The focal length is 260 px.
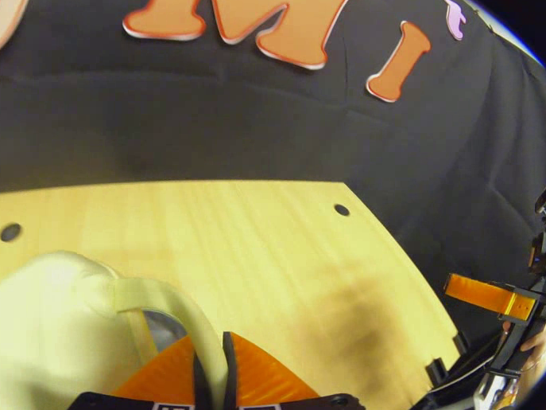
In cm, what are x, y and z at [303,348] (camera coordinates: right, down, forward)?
(4.6, 19.1, 26.1)

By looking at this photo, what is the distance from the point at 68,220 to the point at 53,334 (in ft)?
0.93

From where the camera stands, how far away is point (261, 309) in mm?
288

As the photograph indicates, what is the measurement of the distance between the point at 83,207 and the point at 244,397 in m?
0.42

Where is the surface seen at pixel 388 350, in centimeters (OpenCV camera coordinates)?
(17.9, 22.1, 28.0)

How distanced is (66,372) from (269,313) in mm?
236

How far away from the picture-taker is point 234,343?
0.11 meters

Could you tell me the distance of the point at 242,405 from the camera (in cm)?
6.1

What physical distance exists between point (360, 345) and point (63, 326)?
340 millimetres

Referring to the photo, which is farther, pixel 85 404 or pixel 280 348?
pixel 280 348

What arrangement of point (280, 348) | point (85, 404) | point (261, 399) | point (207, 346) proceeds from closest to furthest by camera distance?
point (85, 404), point (261, 399), point (207, 346), point (280, 348)

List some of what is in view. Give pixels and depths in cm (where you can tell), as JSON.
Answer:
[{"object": "small cream suitcase", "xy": [50, 341], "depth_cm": 10.7}, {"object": "wooden table", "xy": [249, 246]}]

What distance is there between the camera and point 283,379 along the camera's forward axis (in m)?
0.08

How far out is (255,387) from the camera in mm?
73

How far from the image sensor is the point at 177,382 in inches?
2.72

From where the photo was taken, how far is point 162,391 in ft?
0.20

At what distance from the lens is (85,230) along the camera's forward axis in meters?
0.31

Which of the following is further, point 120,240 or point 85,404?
point 120,240
